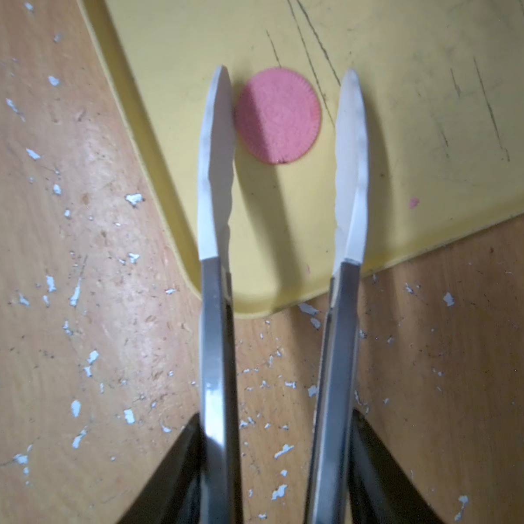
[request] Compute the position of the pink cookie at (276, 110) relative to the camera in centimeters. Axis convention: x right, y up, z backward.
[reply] (0.4, 7.0, -14.8)
